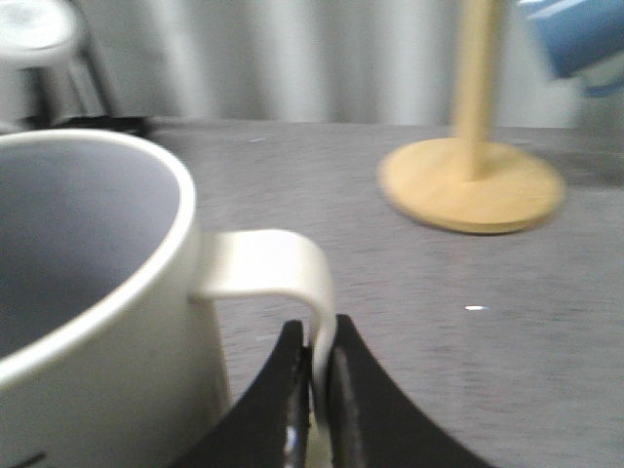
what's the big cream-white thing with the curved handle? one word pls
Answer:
Mug
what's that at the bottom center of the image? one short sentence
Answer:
It's the dark gripper, positioned at the mug's handle.
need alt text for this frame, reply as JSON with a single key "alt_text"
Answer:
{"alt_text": "Close-up wrist-camera view of a dark gripper at the handle of a cream mug on a grey surface, with a blurry wooden stand and a blue object behind."}
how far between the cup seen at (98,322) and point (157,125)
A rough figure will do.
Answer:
Close to 51 centimeters.
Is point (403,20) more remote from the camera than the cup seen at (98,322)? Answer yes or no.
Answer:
Yes
